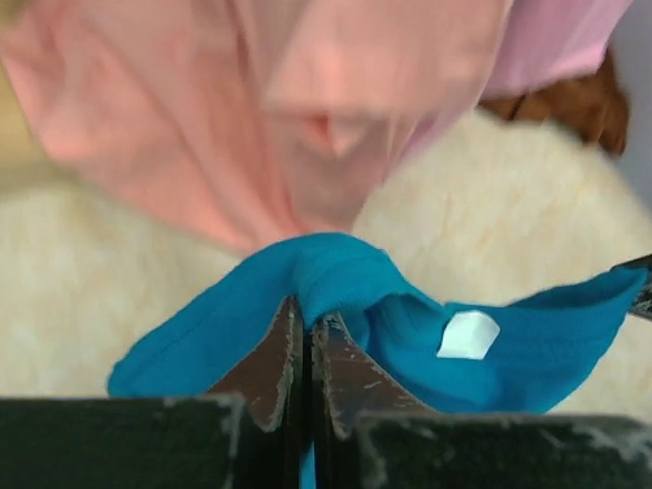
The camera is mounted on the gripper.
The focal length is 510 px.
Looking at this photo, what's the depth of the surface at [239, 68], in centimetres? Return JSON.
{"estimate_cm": 47.7}

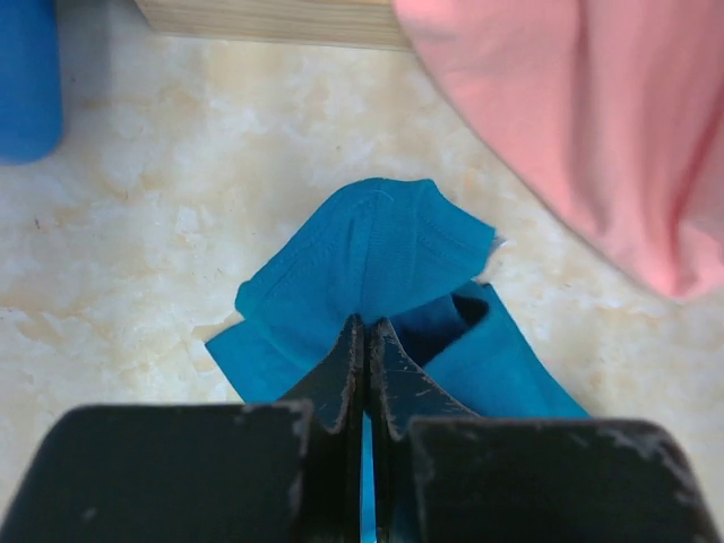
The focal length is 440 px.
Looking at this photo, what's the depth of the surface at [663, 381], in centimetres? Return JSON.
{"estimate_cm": 32.3}

